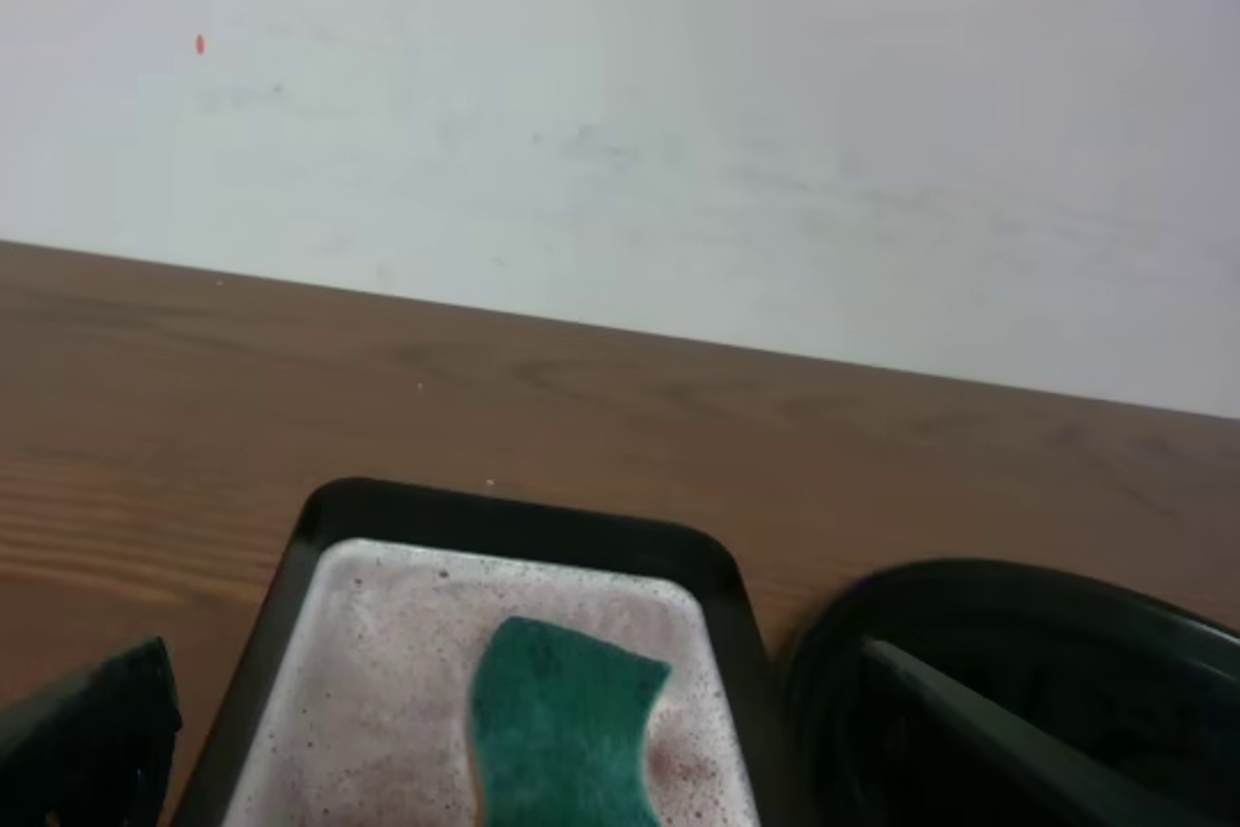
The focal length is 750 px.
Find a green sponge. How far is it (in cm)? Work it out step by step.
Location: (563, 692)
Endpoints: (469, 719), (641, 732)
Span in the image = √((641 − 469)² + (732 − 719)²) = 172 px
Real span ≈ 5.9 cm
Depth = focal length × real span / span in the image = 750 × 5.9 / 172 = 25.7 cm
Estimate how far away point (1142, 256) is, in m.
0.621
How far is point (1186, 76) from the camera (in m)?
0.548
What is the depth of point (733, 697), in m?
0.293
